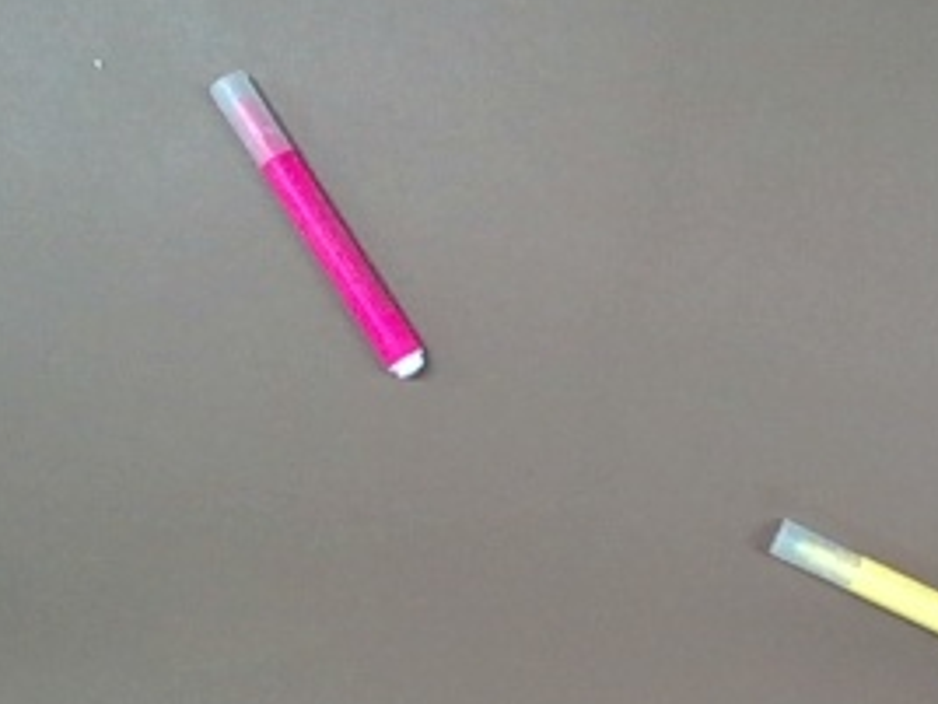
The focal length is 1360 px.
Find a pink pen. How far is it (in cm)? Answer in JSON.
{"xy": [236, 92], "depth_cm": 52.5}
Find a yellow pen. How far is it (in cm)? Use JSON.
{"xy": [803, 548], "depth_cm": 55.6}
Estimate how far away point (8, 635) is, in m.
0.560
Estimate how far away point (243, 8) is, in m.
0.526
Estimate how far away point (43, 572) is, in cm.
55.6
